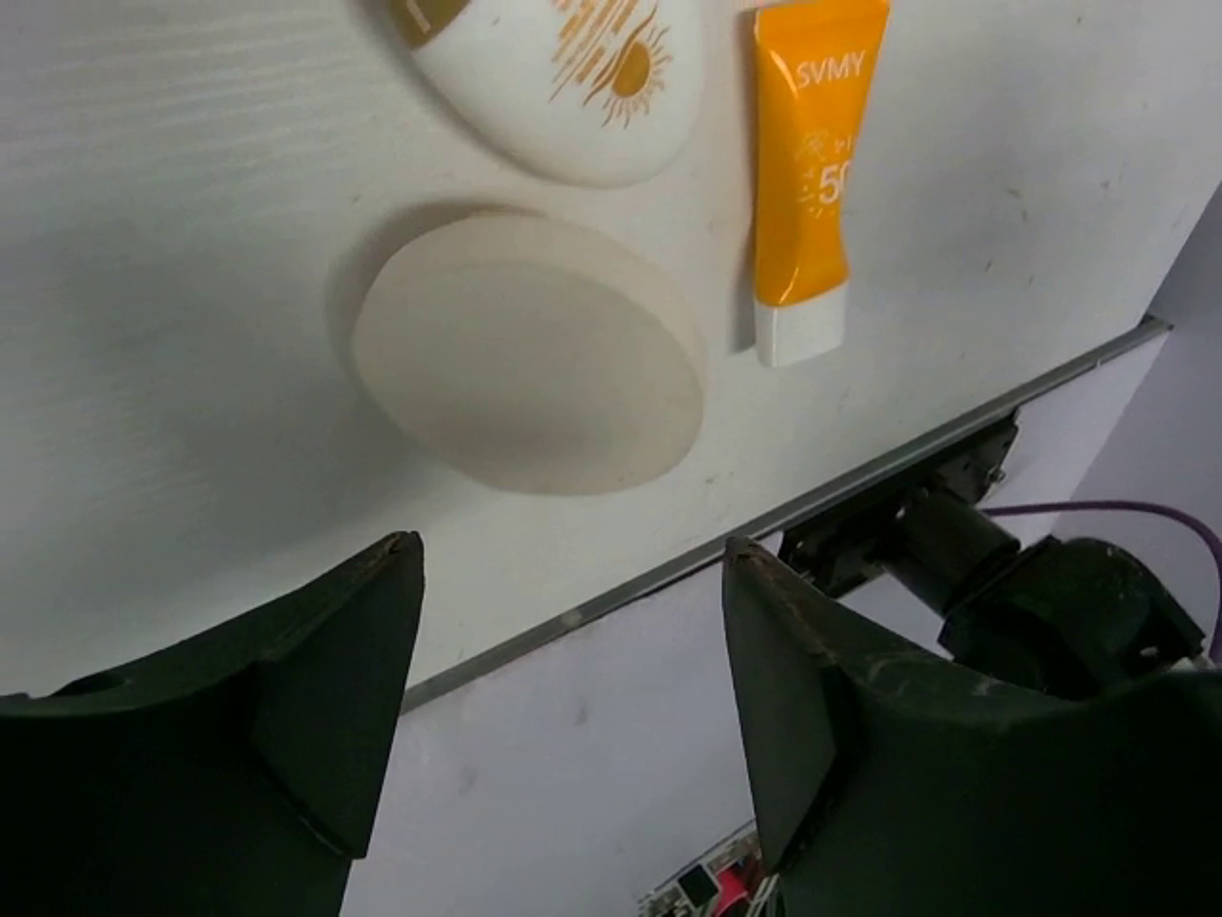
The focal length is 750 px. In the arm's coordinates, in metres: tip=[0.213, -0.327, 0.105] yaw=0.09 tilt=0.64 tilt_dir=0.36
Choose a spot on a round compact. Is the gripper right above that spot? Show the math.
Round compact: pixel (531, 352)
Spot straight below the gripper: (428, 396)
Gap right in the picture ≈ 0.019 m
Gap up in the picture ≈ 0.016 m
Picture right, in the arm's axes = (cos(yaw), sin(yaw)) = (cos(0.09), sin(0.09)) = (0.996, 0.090)
Picture up, in the arm's axes = (-sin(yaw), cos(yaw)) = (-0.090, 0.996)
Move = gap right × picture right + gap up × picture up = 0.019 × (0.996, 0.090) + 0.016 × (-0.090, 0.996) = (0.017, 0.018) m
Target = tip + move = (0.213, -0.327) + (0.017, 0.018) = (0.230, -0.309) m
Distance to move = √(0.017² + 0.018²) = 0.025 m
Lined up (within 0.02 m)? 0.025 ≥ 0.02, so no
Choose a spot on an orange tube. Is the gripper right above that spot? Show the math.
Orange tube: pixel (816, 48)
Spot straight below the gripper: (428, 396)
Gap right in the picture ≈ 0.127 m
Gap up in the picture ≈ 0.062 m
Picture right, in the arm's axes = (cos(yaw), sin(yaw)) = (cos(0.09), sin(0.09)) = (0.996, 0.090)
Picture up, in the arm's axes = (-sin(yaw), cos(yaw)) = (-0.090, 0.996)
Move = gap right × picture right + gap up × picture up = 0.127 × (0.996, 0.090) + 0.062 × (-0.090, 0.996) = (0.121, 0.073) m
Target = tip + move = (0.213, -0.327) + (0.121, 0.073) = (0.334, -0.254) m
Distance to move = √(0.121² + 0.073²) = 0.141 m
Lined up (within 0.02 m)? 0.141 ≥ 0.02, so no
